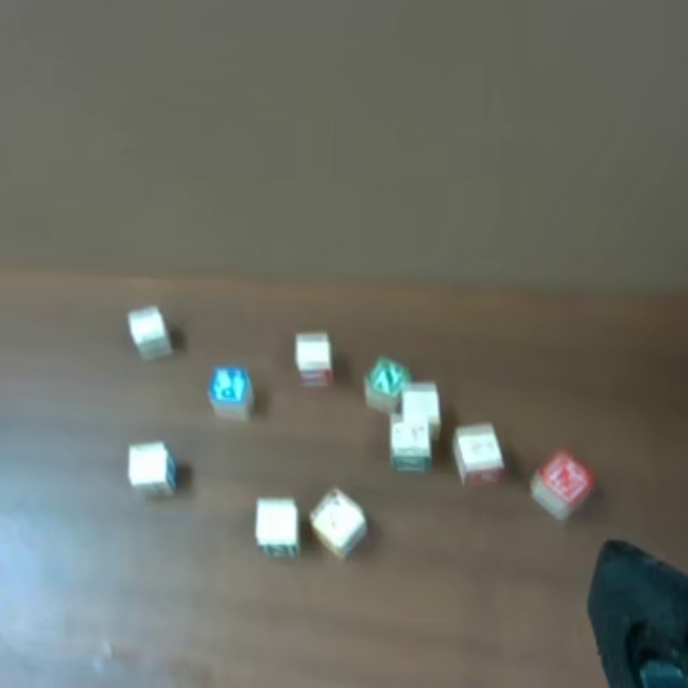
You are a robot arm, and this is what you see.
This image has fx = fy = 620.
**If the hand keeps moving straight where it points, how far until the fingertips are level with the pale wooden cube @ <339, 518>?**
299 mm

**What is the projected distance from the fingertips to the bee cube @ <478, 448> along the approach direction?**
338 mm

**How far across, left or right, is the bee cube @ <478, 448> from the jaws?**
Right by 144 mm

**Figure out whether the pale wooden cube @ <339, 518> lies left or right of the hand.**
Right

